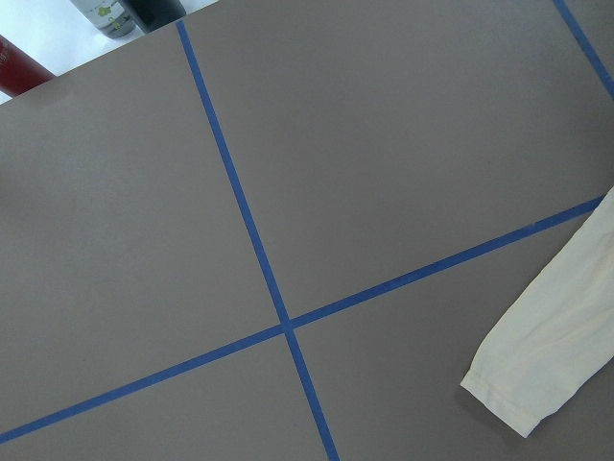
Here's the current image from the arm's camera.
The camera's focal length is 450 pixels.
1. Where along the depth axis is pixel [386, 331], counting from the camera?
44.6 cm
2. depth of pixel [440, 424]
42.3 cm
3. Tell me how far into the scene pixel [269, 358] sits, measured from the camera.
45.9 cm
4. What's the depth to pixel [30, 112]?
56.4 cm
